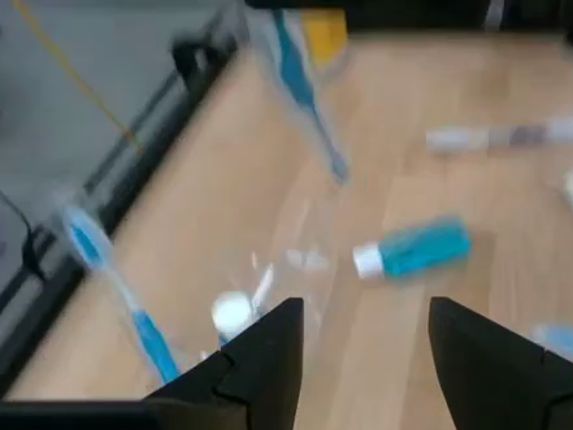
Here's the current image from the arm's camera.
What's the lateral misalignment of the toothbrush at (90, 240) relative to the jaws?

Left by 132mm

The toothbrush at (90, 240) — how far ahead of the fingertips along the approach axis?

105mm

